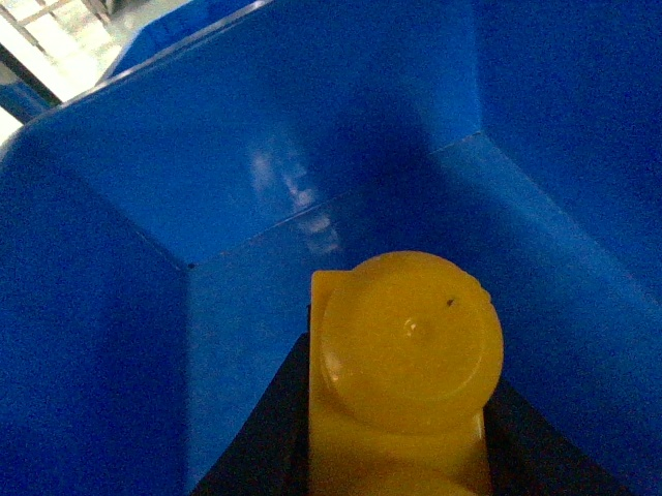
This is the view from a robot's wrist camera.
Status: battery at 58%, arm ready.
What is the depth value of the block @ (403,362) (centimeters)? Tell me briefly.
It's about 6.4 cm away.

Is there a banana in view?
No, there isn't.

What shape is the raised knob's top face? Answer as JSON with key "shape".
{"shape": "round"}

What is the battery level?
58%

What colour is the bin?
Blue

